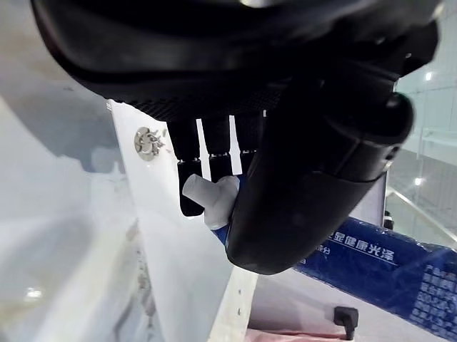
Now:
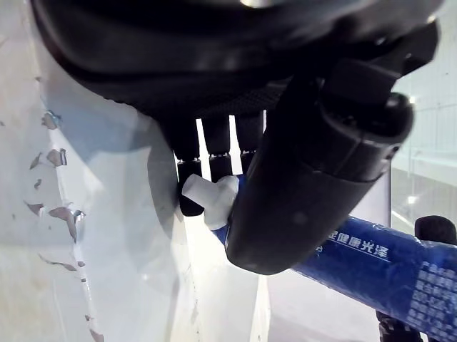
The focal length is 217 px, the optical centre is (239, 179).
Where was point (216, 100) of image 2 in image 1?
on the gripper
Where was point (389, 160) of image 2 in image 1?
on the gripper
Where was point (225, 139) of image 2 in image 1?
on the gripper
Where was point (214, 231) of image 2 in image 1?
on the gripper
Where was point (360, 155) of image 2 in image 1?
on the gripper
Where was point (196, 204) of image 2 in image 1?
on the gripper
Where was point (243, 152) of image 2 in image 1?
on the gripper
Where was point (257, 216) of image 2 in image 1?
on the gripper
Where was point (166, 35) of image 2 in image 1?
on the gripper
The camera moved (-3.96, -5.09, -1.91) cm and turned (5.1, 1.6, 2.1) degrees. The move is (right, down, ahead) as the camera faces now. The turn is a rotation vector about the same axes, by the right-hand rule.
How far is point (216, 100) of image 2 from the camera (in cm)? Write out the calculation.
In image 1: it moves with the camera, so can't triangulate
Depth ≈ 7.8 cm
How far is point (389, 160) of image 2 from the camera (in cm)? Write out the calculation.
In image 1: it moves with the camera, so can't triangulate
Depth ≈ 4.3 cm
